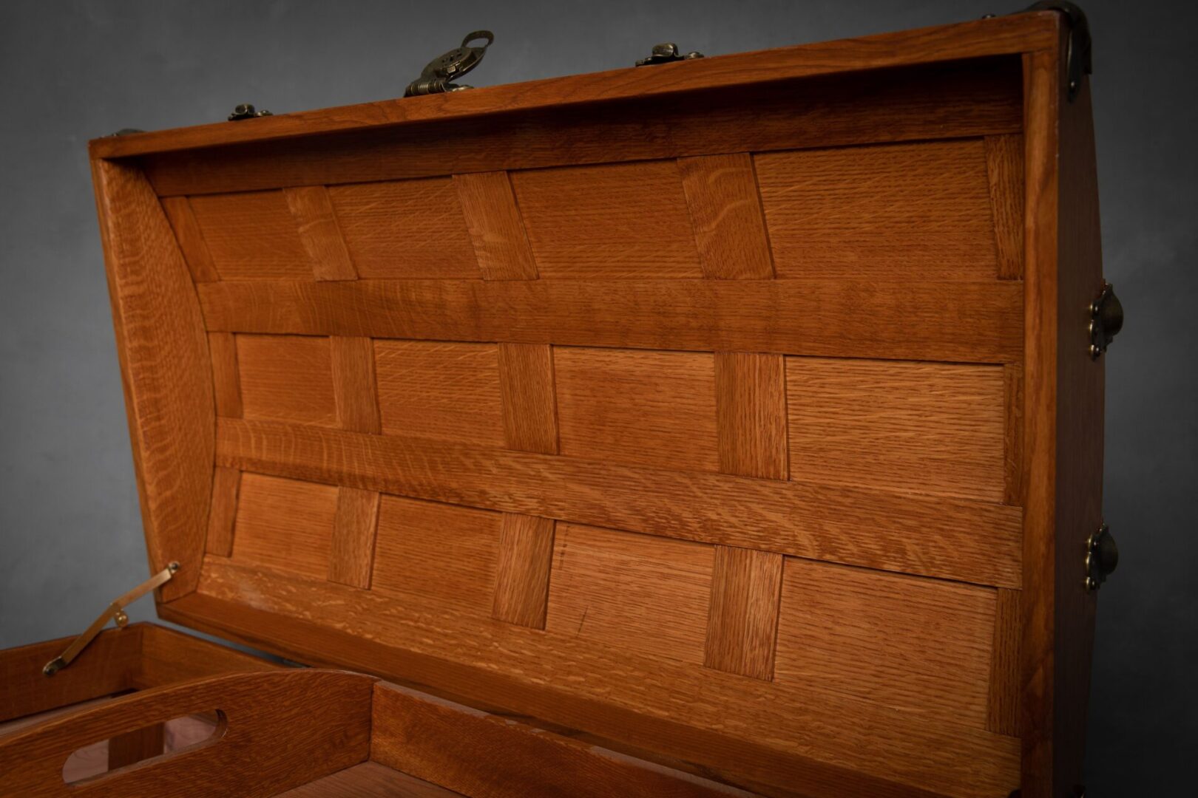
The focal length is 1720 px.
3D distance between the wooden trim strip seen at (629, 84) and the spot at pixel (285, 423) (metres) ... 0.70
depth reading for the spot at pixel (947, 624) (metres) ... 1.47
Euclidean the spot at pixel (947, 624)–the spot at pixel (818, 369) (metres) ... 0.25
extra depth of the spot at pixel (285, 423) over the wooden trim strip seen at (629, 84) (metres) ... 0.52
the spot at pixel (537, 335) camera distance (metres) ... 1.68
depth of the spot at pixel (818, 369) (metres) ... 1.52
